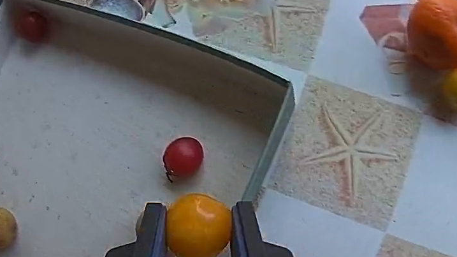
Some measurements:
Assuming they are the same real size, which would fill more of this camera's frame, the red tomato located at x=182, y=158 or the glossy orange-yellow round fruit located at x=197, y=218? The glossy orange-yellow round fruit.
Suppose wrapping paper unrolled sideways across the frame reached the red tomato located at x=182, y=158 first and the orange located at x=441, y=22 second. Which edge, right or left, did it start at? Left.
With only leftward moves allowed in the camera's view, which of the orange located at x=441, y=22 or the red tomato located at x=182, y=158 should be moved to close the gap between them? The orange.
